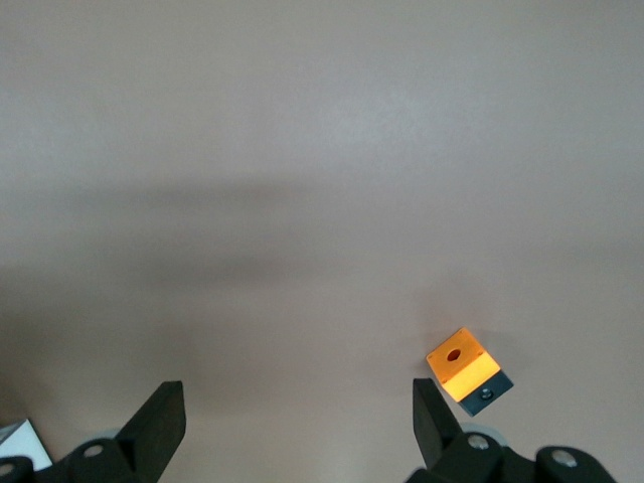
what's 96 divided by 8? it's 12
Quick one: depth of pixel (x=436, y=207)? 51.4 cm
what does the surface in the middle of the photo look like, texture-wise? it's smooth and plain, with soft blurry shadows across it.
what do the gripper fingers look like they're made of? they look like black plastic or coated metal with metal screws.
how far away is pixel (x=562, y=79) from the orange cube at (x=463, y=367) 38.2 cm
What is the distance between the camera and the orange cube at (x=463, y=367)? 48.9 cm
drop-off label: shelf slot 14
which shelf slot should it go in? shelf slot 14
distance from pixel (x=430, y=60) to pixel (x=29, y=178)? 52.4 cm
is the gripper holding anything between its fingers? no, the space between the fingers is empty.
